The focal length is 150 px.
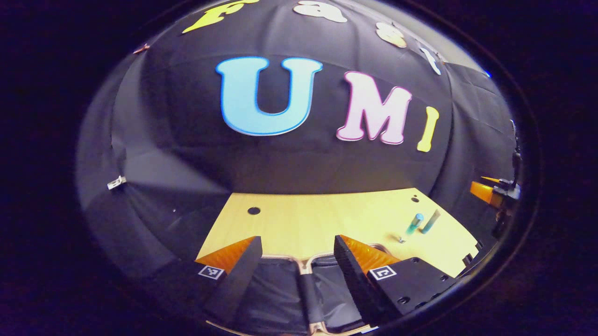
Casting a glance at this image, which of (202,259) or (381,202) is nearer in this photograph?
(202,259)

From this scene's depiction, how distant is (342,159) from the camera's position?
0.586 metres

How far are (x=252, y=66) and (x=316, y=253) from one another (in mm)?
686

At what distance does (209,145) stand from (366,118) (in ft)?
1.972

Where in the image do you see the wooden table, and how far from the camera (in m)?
(318, 219), 0.545 m

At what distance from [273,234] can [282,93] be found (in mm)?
530

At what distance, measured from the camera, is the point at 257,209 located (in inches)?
23.33

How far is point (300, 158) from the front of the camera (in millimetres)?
564

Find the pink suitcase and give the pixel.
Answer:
(276, 298)

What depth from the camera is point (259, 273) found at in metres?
0.282

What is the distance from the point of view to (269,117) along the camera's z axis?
1.467 ft

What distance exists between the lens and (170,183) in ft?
1.535

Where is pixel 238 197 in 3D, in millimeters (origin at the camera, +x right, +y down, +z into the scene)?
(-286, 141, 664)

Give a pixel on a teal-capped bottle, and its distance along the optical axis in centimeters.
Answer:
[414,223], 37.4 centimeters

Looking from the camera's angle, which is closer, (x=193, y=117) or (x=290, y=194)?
(x=193, y=117)

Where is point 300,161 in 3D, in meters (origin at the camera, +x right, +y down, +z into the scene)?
(0.008, -0.043, 0.571)

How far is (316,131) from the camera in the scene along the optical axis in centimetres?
50.4

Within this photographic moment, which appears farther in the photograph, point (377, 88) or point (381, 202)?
point (381, 202)

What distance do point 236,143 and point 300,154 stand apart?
240 mm

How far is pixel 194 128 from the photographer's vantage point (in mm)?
429
